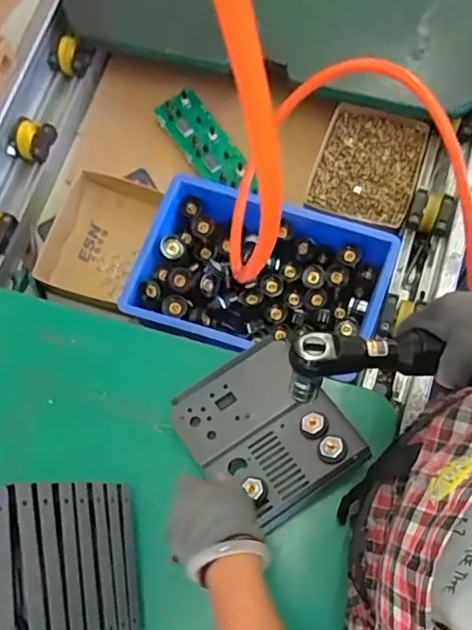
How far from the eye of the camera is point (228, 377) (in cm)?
61.9

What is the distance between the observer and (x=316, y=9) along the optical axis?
2.873ft

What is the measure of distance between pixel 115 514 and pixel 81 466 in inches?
3.77

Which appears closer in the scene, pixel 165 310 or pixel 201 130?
pixel 165 310

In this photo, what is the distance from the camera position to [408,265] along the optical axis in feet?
2.571

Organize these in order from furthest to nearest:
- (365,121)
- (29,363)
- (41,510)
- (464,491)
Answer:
1. (365,121)
2. (29,363)
3. (41,510)
4. (464,491)

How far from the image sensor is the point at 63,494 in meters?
0.481

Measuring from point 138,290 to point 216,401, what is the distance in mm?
185

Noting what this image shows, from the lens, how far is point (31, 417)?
0.639 meters

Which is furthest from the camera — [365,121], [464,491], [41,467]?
[365,121]

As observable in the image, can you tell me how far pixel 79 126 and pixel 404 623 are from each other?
831 millimetres

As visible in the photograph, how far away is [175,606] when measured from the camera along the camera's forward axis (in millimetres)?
559

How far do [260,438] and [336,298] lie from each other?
0.233m

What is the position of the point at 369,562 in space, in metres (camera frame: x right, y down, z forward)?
(0.107, 0.199, 0.403)

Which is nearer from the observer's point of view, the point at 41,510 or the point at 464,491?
the point at 464,491

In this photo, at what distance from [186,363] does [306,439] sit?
179mm

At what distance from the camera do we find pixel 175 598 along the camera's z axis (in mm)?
563

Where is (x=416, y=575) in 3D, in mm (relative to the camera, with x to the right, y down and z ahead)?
(95, 138, 264)

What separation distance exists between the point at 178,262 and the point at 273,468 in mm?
304

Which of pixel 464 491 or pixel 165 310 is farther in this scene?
pixel 165 310

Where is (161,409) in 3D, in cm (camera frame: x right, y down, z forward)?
(-8.5, 11.5, 63.5)

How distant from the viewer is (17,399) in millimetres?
654

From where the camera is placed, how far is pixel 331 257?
2.471ft
